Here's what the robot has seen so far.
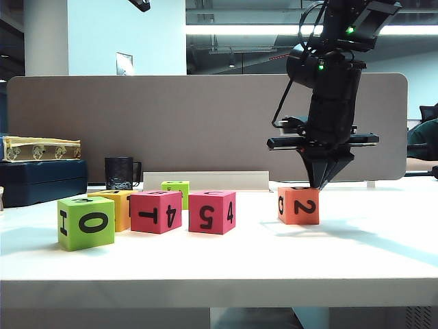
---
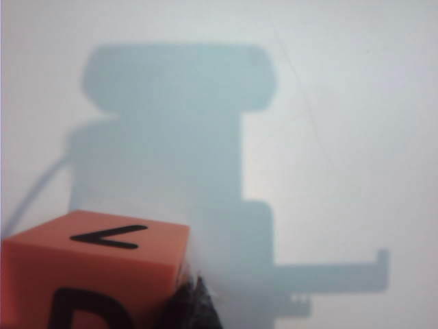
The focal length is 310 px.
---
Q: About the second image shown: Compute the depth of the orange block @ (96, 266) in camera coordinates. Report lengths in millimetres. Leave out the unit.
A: 90
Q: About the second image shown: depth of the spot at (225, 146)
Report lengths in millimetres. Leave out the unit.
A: 143
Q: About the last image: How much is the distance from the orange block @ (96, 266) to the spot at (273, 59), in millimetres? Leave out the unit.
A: 111
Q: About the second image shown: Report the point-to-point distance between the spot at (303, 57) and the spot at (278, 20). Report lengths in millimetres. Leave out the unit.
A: 20
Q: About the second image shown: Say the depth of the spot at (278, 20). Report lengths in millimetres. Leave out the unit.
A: 142
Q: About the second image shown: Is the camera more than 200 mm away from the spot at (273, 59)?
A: no
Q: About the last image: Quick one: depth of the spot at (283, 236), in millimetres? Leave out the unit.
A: 145
